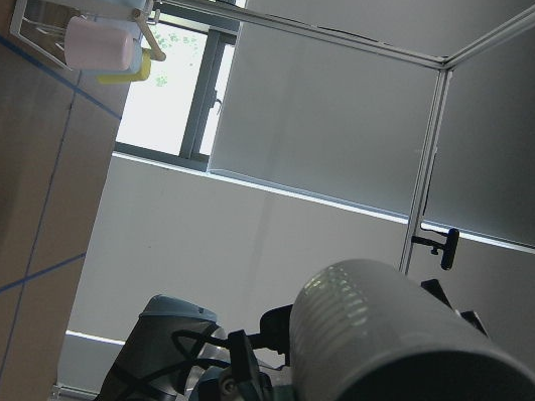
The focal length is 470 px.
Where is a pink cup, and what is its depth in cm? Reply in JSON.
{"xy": [95, 45], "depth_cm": 66.9}
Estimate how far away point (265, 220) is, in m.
2.462
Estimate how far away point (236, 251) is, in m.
2.444
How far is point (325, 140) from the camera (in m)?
2.590
